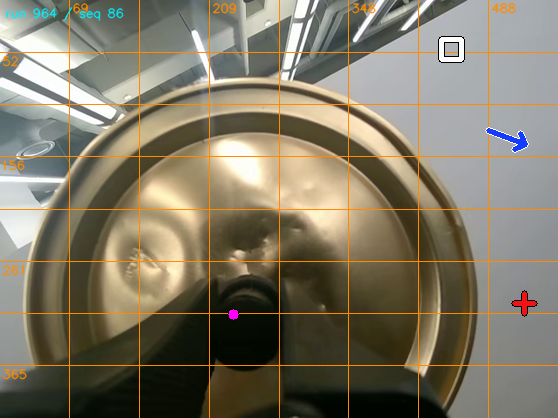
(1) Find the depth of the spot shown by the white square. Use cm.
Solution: It's 52.2 centimetres away.
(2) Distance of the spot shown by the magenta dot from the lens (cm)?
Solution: Maybe 11.4 centimetres.
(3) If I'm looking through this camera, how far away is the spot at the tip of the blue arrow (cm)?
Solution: Approximately 48.7 centimetres.
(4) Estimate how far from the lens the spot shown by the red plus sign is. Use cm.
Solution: Looks like 44.1 centimetres.
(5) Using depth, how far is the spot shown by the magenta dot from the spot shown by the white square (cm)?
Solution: That's roughly 56.6 centimetres.
